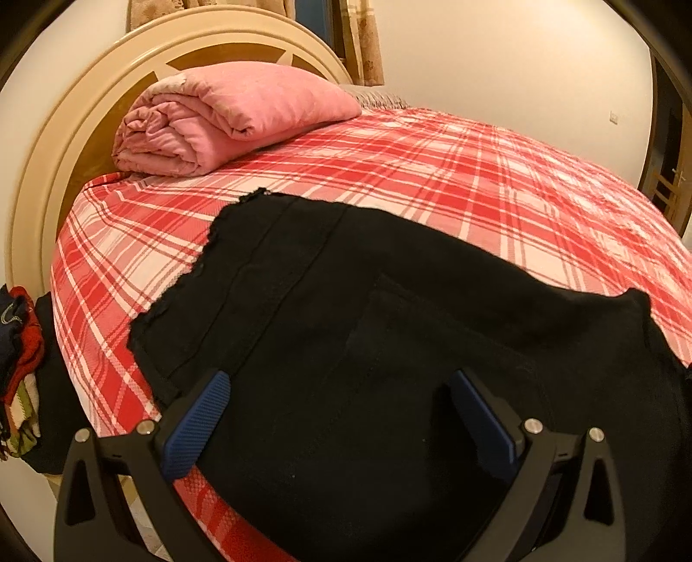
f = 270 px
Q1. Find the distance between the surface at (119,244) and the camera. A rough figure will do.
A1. 10 inches.

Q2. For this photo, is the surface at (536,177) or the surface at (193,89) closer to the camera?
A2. The surface at (193,89).

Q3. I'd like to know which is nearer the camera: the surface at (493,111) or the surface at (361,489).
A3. The surface at (361,489).

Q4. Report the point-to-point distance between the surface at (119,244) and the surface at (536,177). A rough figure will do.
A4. 27 inches.

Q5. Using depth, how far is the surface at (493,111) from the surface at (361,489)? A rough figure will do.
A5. 83 inches.

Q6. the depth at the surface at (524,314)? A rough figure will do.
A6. 4 inches.

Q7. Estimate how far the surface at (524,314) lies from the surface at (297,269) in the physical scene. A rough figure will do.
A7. 5 inches.

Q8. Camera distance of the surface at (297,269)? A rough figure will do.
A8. 5 inches.

